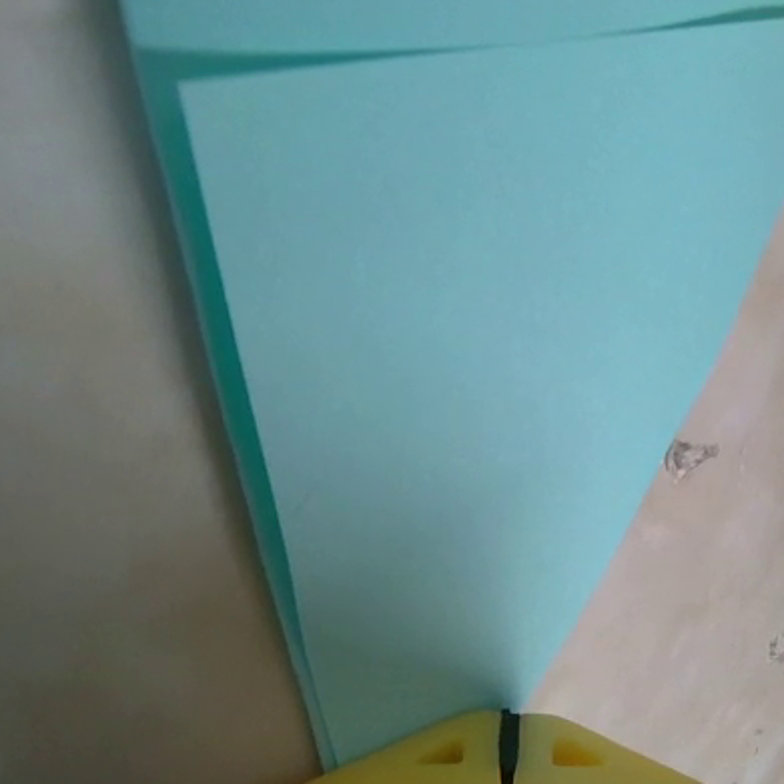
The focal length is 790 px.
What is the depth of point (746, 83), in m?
0.093
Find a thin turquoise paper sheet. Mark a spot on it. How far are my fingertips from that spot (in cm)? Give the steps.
Where the fingertips would meet: at (506, 757), depth ≈ 9.4 cm
Thin turquoise paper sheet: at (470, 263), depth ≈ 7.2 cm
Forward = object depth − fingertip depth = 7.2 − 9.4 = -2.2 cm
Right of the fingertips ≈ -0.4 cm
Down from the fingertips ≈ -5.3 cm
Total distance = √(forward² + right² + down²) = √((-2.2)² + (-0.4)² + (-5.3)²) = 5.8 cm
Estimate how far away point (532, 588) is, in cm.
9.2
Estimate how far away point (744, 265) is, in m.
0.103
